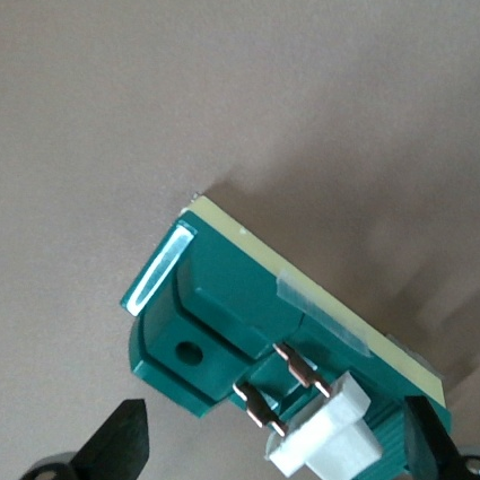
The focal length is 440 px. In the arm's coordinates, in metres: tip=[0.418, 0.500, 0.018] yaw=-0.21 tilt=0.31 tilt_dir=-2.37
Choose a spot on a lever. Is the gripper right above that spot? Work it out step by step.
Lever: at (325, 442)
Going straight down, the gripper lands at: (276, 404)
Error right in the picture ≈ 0.021 m
Error up in the picture ≈ 0.006 m (measured in the arm's xy plane; from this camera angle, the point appears below the landing spot)
Picture right, in the arm's axes = (cos(yaw), sin(yaw)) = (cos(-0.21), sin(-0.21)) = (0.978, -0.208)
Picture up, in the arm's axes = (-sin(yaw), cos(yaw)) = (0.208, 0.978)
Move = error right × picture right + error up × picture up = 0.021 × (0.978, -0.208) + 0.006 × (0.208, 0.978) = (0.022, 0.001) m
Target = tip + move = (0.418, 0.500) + (0.022, 0.001) = (0.440, 0.501) m
Length of the move = √(0.022² + 0.001²) = 0.022 m
Lined up (within 0.02 m)? 0.022 ≥ 0.02, so no
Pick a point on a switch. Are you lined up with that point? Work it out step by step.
Switch: at (258, 323)
Going straight down, the gripper lands at: (276, 404)
Error right in the picture ≈ 0.001 m
Error up in the picture ≈ 0.047 m
Picture right, in the arm's axes = (cos(yaw), sin(yaw)) = (cos(-0.21), sin(-0.21)) = (0.978, -0.208)
Picture up, in the arm's axes = (-sin(yaw), cos(yaw)) = (0.208, 0.978)
Move = error right × picture right + error up × picture up = 0.001 × (0.978, -0.208) + 0.047 × (0.208, 0.978) = (0.011, 0.046) m
Target = tip + move = (0.418, 0.500) + (0.011, 0.046) = (0.429, 0.546) m
Length of the move = √(0.011² + 0.046²) = 0.047 m
Lined up (within 0.02 m)? 0.047 ≥ 0.02, so no
